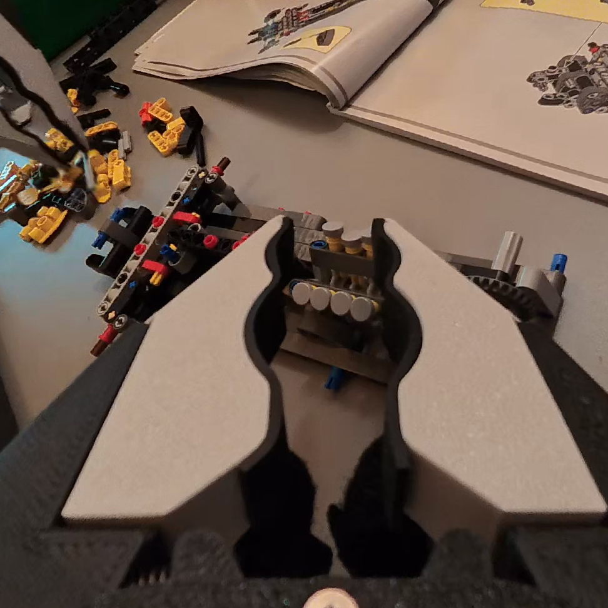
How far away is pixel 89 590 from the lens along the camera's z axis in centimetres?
6.0

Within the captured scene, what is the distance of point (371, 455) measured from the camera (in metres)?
0.17

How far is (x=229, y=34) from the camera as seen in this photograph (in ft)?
1.25

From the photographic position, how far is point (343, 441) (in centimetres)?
18.1

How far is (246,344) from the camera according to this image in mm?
91

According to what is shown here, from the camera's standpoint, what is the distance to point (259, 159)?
0.29 metres

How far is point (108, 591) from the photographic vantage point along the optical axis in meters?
0.06

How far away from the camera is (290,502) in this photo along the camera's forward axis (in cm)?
17.7

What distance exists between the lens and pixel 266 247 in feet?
0.39
